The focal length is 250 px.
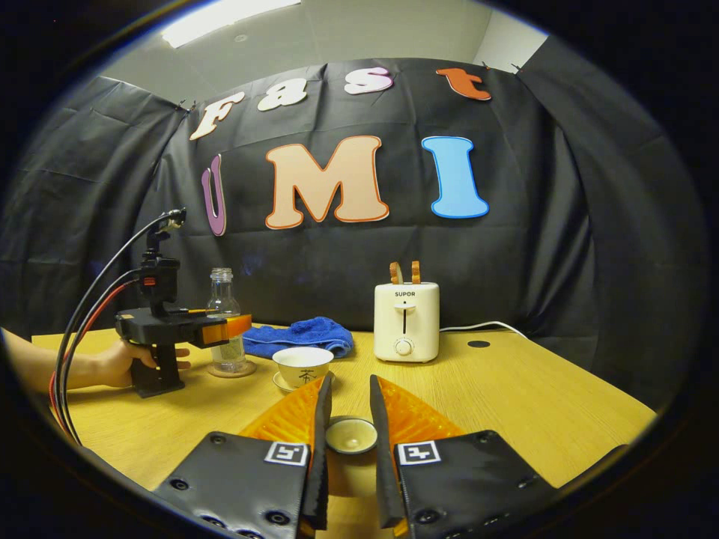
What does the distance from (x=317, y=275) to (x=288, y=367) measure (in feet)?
1.437

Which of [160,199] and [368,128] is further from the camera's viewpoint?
[160,199]

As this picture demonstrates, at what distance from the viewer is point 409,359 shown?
41.5 cm

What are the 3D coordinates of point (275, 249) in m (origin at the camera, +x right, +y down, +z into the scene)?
(-0.267, -0.073, 0.720)

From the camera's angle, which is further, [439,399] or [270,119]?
[270,119]

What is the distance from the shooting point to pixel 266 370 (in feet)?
1.251

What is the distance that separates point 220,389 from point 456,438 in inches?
14.14

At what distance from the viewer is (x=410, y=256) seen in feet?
2.119

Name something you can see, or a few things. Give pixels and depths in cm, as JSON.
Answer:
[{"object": "uncovered teacup", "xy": [302, 365], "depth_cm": 29.5}, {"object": "blue cloth", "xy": [300, 335], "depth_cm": 51.8}, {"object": "bottle", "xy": [221, 288], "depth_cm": 35.3}, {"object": "white toaster", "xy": [406, 323], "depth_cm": 41.8}, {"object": "small round teacup lid", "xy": [351, 434], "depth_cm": 9.3}]

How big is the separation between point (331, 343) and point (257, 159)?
0.762 meters

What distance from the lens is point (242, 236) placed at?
0.742 m

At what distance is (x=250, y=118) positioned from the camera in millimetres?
756

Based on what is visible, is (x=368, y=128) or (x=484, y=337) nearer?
(x=484, y=337)

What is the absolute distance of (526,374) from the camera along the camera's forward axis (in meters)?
0.291

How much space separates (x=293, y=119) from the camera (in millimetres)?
711

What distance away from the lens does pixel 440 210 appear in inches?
24.13

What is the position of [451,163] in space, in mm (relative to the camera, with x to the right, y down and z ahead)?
(274, -355, 599)

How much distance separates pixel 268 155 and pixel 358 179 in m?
0.358
